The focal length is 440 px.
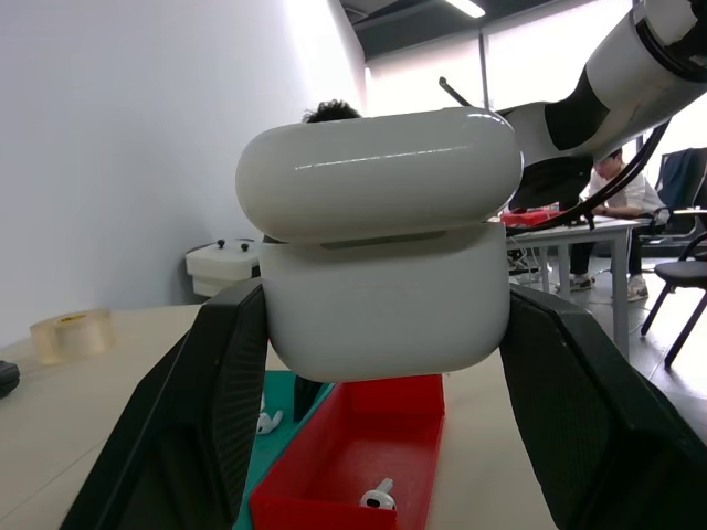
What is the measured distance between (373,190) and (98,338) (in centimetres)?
73.1

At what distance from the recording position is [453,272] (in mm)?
84

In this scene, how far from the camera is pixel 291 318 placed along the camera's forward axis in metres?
0.088

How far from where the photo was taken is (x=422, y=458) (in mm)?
308

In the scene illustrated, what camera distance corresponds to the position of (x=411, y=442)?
0.328 meters

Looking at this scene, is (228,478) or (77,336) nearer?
(228,478)

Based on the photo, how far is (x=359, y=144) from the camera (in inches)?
2.92

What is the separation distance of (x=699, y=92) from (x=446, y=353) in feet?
0.943

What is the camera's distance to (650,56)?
252mm

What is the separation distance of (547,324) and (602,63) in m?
0.281

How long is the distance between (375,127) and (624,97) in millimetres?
278

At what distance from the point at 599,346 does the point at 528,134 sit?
294 mm

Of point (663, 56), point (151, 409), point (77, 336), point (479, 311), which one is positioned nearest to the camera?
point (151, 409)

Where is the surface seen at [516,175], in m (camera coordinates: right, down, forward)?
(0.029, -0.017, 0.077)

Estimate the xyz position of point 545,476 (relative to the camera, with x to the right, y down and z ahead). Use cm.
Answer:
(3.3, 3.6, 7.3)

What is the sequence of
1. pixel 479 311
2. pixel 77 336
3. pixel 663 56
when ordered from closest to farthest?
1. pixel 479 311
2. pixel 663 56
3. pixel 77 336

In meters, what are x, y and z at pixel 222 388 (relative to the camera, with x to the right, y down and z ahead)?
(-0.020, 0.018, 0.065)

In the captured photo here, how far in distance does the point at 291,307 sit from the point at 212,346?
21mm

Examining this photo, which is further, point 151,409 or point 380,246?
point 380,246

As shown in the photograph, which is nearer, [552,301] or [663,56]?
[552,301]

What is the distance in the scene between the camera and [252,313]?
0.084m

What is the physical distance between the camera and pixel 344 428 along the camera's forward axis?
34.5cm

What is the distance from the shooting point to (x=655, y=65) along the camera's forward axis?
25.2 centimetres
